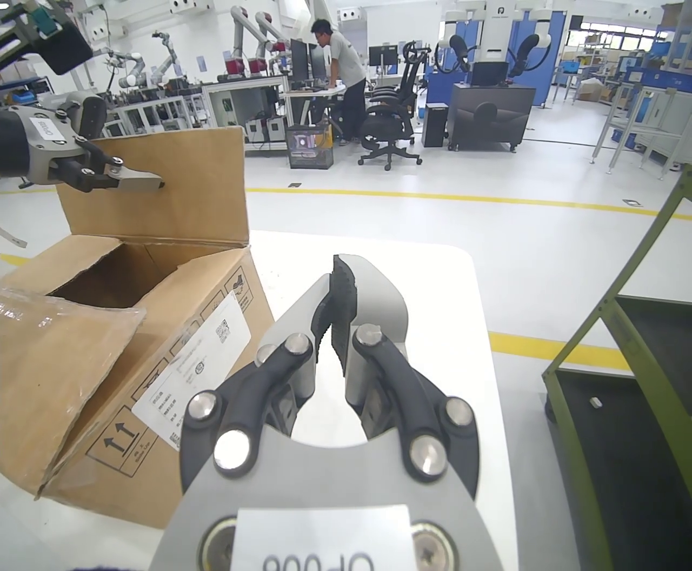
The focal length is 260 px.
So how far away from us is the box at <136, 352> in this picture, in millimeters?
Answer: Looks like 196 mm.
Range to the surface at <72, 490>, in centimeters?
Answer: Depth: 15.2 cm.
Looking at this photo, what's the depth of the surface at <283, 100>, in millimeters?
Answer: Close to 3519 mm.
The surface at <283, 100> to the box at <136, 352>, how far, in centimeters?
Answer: About 419.5 cm.
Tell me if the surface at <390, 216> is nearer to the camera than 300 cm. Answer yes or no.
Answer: Yes.
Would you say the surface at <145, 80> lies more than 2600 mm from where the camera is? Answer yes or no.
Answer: Yes.
